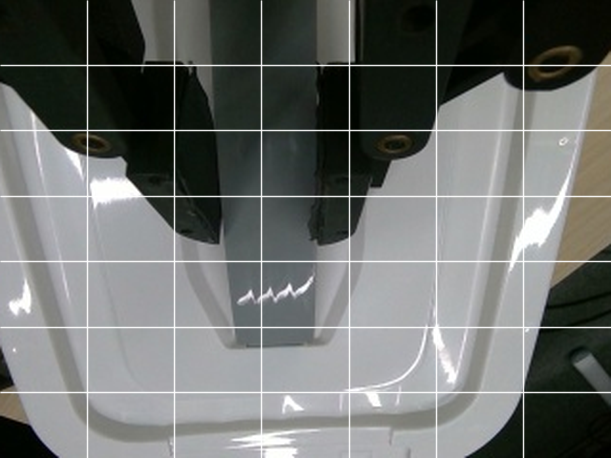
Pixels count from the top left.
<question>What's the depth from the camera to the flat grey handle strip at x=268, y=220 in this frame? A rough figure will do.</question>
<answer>0.10 m</answer>
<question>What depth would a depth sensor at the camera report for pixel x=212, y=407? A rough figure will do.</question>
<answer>0.16 m</answer>
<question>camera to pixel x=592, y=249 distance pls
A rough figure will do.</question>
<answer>0.39 m</answer>
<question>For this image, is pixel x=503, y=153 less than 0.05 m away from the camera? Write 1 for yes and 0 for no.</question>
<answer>0</answer>
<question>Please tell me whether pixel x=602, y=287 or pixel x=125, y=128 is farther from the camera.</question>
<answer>pixel x=602, y=287</answer>
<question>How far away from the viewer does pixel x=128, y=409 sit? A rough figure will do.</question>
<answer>0.16 m</answer>
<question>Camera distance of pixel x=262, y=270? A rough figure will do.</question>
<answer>0.11 m</answer>
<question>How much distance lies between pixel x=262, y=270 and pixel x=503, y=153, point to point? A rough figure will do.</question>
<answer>0.07 m</answer>
